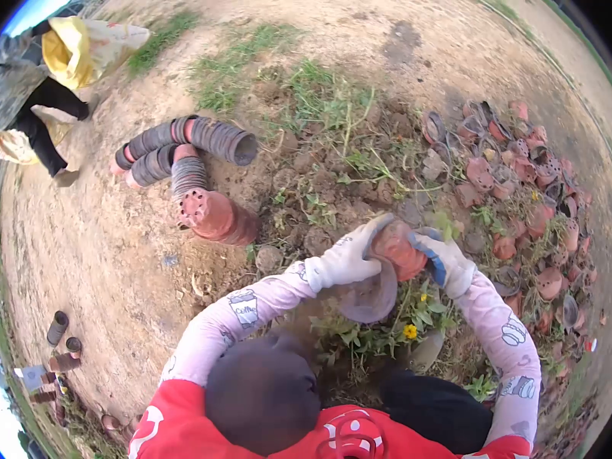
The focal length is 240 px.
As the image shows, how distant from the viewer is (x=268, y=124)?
65.1cm

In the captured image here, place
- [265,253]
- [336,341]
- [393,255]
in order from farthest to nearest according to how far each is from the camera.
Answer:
1. [265,253]
2. [336,341]
3. [393,255]

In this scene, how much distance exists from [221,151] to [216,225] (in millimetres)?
272

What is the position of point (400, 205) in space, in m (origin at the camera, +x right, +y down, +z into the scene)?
(0.228, -0.060, 0.536)

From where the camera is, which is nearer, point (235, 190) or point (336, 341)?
point (336, 341)

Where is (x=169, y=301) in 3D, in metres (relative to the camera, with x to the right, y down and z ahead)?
(-0.439, 0.230, 0.637)

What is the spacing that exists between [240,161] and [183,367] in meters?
0.559

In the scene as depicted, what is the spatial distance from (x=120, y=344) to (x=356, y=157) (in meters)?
1.075

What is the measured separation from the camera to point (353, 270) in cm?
35.0

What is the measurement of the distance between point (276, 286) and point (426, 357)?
1.485 ft

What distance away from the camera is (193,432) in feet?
0.355

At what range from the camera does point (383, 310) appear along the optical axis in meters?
0.372

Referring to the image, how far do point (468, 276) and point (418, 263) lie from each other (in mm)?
88

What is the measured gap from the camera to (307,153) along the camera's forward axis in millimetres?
578

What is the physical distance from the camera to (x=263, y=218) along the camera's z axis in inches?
24.65

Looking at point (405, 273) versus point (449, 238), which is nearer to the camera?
point (449, 238)

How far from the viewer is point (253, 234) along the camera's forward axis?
59.2 cm

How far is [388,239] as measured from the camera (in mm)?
361

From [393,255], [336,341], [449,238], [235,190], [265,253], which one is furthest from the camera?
[235,190]

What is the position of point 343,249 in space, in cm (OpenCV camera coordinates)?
(5.9, 3.1, 36.2)

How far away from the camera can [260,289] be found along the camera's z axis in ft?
1.116

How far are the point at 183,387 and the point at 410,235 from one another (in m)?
0.356

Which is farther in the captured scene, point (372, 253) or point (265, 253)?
point (265, 253)
